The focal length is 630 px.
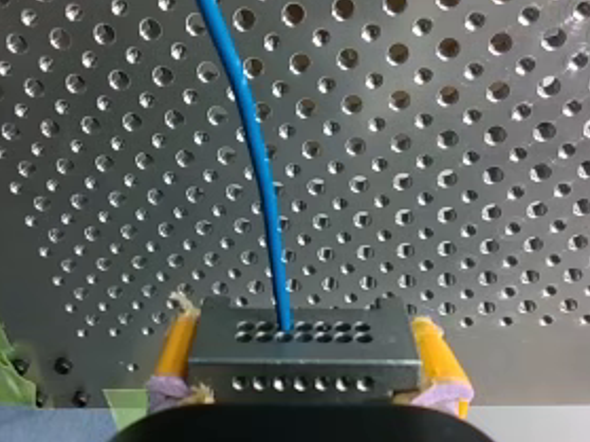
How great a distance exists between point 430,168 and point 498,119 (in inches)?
1.40

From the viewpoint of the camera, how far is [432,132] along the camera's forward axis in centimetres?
28.0

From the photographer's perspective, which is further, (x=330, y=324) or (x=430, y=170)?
(x=430, y=170)

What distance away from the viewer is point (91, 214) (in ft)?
1.064

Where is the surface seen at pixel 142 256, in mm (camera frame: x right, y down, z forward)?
(-81, 19, 338)

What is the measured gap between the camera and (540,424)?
39.8 centimetres

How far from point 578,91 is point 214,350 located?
0.696 ft

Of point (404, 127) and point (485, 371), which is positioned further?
point (485, 371)

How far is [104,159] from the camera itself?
1.012 feet

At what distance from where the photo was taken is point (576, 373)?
1.162ft

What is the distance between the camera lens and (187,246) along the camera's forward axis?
1.091 feet

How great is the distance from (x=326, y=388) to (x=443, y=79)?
7.29 inches

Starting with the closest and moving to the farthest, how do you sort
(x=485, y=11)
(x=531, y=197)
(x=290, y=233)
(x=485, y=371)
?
(x=485, y=11) < (x=531, y=197) < (x=290, y=233) < (x=485, y=371)

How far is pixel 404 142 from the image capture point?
0.943 ft

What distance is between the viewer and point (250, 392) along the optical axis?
0.380ft

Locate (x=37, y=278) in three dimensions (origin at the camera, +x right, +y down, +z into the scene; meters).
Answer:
(-0.143, 0.032, 0.354)

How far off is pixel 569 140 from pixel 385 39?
0.092m
